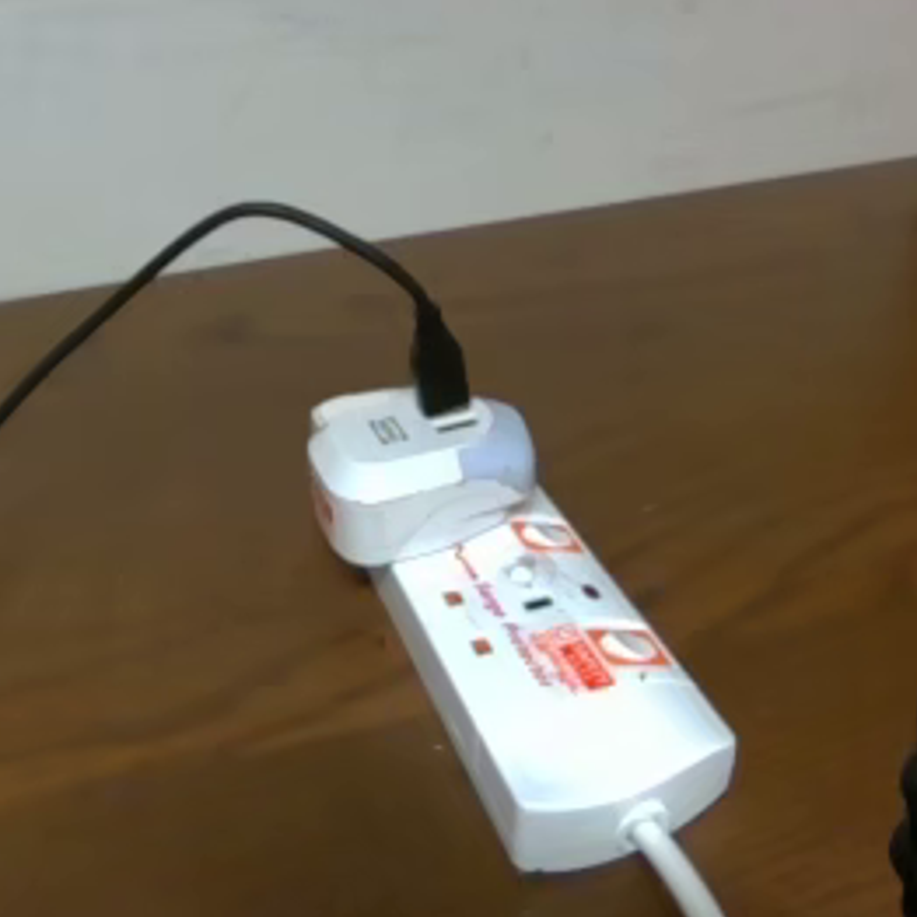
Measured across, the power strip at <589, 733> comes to 0.063 metres.
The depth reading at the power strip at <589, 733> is 0.286 metres.
